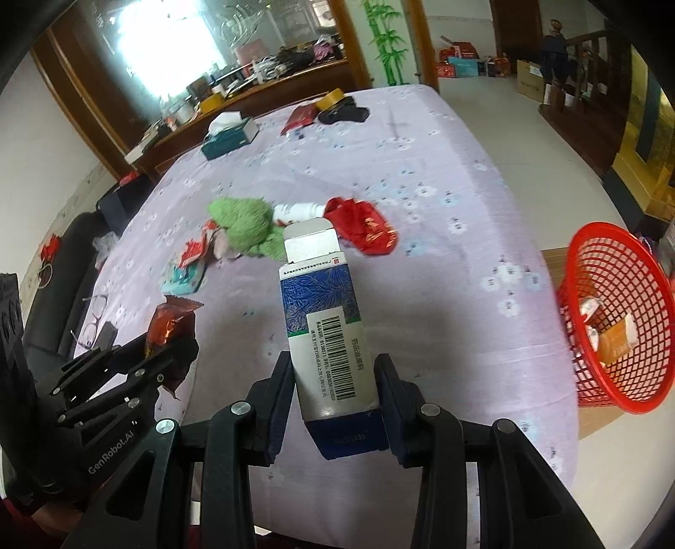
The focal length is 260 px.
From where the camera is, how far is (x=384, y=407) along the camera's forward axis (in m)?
0.090

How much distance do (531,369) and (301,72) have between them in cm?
99.7

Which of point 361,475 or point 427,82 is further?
point 427,82

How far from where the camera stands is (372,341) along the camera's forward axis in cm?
21.9

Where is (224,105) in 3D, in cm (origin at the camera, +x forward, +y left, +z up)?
(73.6, 41.3, 71.1)

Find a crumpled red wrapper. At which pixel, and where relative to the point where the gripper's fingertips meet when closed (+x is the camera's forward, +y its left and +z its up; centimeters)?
(363, 226), offset (13.3, -3.1, 10.5)

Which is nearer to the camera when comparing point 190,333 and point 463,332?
point 190,333

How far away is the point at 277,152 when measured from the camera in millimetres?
476

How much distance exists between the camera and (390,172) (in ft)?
1.087

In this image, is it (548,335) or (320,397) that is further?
(548,335)

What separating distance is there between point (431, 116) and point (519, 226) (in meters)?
0.322

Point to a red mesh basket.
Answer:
(616, 313)

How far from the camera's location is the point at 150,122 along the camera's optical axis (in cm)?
93.9

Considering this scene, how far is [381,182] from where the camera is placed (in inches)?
12.83

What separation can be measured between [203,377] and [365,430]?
224mm

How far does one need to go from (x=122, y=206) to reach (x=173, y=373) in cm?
137.3

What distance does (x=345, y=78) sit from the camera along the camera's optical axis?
685mm

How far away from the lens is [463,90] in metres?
2.072

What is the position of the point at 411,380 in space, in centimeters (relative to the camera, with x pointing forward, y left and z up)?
(19.1, -6.3, -7.0)
